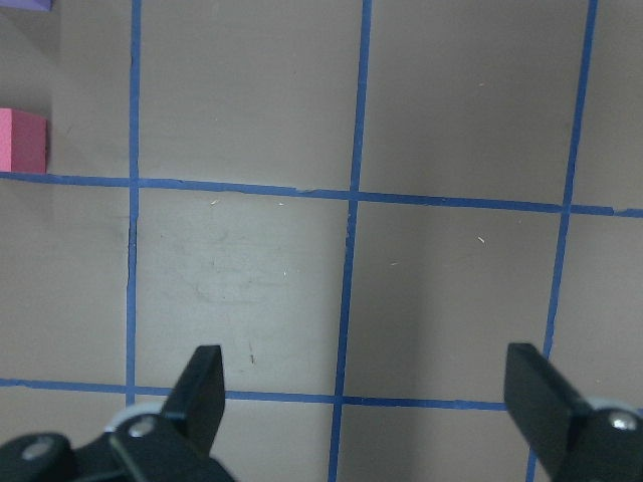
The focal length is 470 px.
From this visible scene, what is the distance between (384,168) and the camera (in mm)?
518

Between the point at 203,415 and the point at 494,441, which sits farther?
the point at 494,441

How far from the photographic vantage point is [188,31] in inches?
19.45

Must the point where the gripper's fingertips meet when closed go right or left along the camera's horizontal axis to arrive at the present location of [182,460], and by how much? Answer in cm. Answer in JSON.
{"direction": "left", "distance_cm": 3.7}

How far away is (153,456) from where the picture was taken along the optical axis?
89 mm

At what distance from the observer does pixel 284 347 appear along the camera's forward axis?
53.9 centimetres

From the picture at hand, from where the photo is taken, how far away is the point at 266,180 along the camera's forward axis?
20.29 inches

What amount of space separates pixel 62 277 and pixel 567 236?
22.38 inches

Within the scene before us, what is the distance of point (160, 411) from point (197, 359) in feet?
0.076

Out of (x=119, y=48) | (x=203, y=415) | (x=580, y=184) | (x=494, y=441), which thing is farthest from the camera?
(x=494, y=441)

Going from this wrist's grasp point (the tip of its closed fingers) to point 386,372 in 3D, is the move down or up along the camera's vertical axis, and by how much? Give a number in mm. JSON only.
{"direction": "down", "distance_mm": 116}

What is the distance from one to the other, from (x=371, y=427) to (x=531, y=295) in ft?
0.795

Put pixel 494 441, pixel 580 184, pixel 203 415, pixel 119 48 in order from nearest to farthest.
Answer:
1. pixel 203 415
2. pixel 119 48
3. pixel 580 184
4. pixel 494 441

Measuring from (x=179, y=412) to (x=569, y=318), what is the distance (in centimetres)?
54.0

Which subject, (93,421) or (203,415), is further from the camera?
(93,421)

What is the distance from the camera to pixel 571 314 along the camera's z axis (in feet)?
1.789

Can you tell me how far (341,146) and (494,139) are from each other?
0.170 m

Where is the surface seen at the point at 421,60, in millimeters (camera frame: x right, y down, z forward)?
(99, -192, 505)

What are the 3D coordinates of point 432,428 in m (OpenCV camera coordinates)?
(0.122, 0.224, 0.557)

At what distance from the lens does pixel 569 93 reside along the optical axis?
0.514 metres

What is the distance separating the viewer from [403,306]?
538mm

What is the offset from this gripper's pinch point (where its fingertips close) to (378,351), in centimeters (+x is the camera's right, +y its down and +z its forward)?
(4.5, 9.2, 38.4)

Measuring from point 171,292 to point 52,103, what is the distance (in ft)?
0.778

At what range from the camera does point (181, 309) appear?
53.0 centimetres

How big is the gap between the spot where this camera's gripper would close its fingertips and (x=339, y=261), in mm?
370

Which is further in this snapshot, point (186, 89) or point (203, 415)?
point (186, 89)

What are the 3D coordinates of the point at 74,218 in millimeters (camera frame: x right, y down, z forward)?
(-279, -23, 514)
